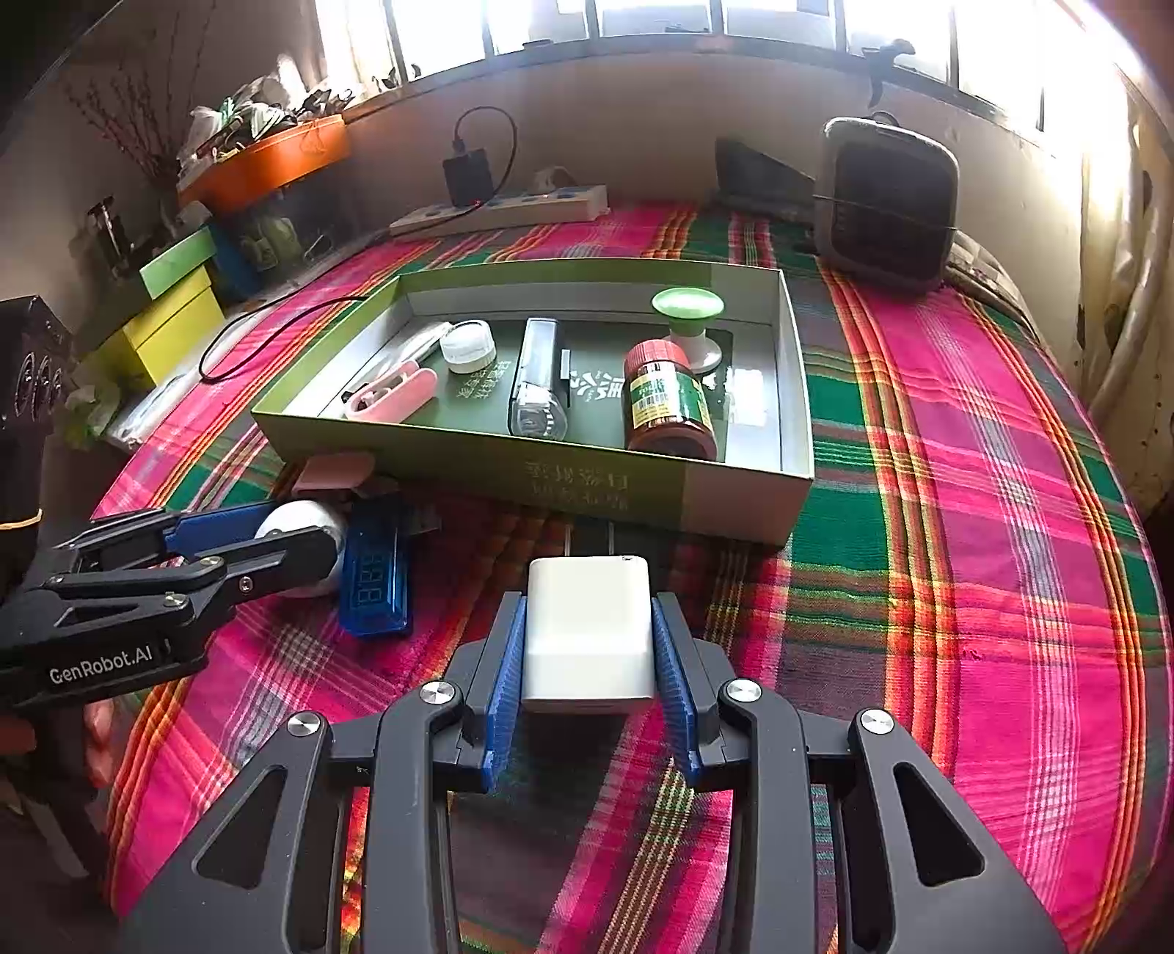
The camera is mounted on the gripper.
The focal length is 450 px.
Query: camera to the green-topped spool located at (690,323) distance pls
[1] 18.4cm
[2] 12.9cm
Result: 1
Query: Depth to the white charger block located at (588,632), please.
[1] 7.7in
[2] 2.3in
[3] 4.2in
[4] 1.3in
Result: 3
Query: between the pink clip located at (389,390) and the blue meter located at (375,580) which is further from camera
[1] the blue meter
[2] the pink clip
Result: 2
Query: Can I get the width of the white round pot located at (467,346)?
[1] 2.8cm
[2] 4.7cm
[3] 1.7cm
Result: 1
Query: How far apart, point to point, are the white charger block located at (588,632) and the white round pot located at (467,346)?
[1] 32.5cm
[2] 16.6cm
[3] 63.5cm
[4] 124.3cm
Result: 2
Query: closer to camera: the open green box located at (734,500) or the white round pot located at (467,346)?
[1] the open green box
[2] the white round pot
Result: 1
